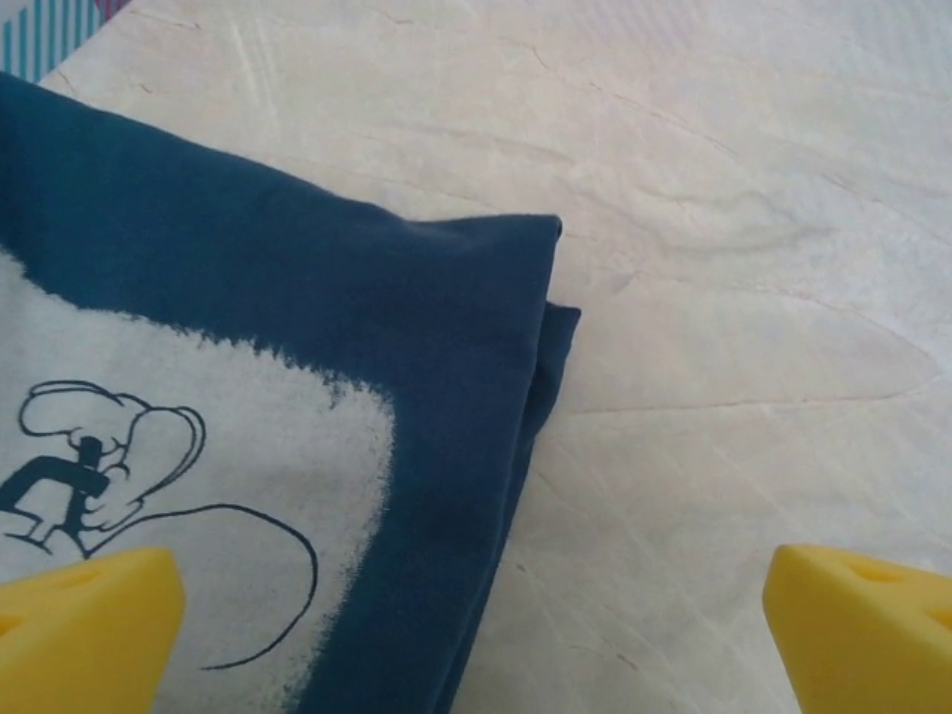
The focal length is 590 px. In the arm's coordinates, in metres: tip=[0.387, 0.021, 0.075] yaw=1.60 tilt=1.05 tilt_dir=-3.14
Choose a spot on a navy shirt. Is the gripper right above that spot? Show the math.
Navy shirt: pixel (374, 329)
Spot straight below the gripper: (463, 627)
Gap right in the picture ≈ -0.023 m
Gap up in the picture ≈ 0.071 m
Picture right, in the arm's axes = (cos(yaw), sin(yaw)) = (cos(1.60), sin(1.60)) = (-0.029, 1.000)
Picture up, in the arm's axes = (-sin(yaw), cos(yaw)) = (-1.000, -0.029)
Move = gap right × picture right + gap up × picture up = -0.023 × (-0.029, 1.000) + 0.071 × (-1.000, -0.029) = (-0.070, -0.025) m
Goal = tip + move = (0.387, 0.021) + (-0.070, -0.025) = (0.317, -0.004) m
Distance to move = √((-0.070)² + (-0.025)²) = 0.074 m
Lined up (within 0.02 m)? 0.074 ≥ 0.02, so no
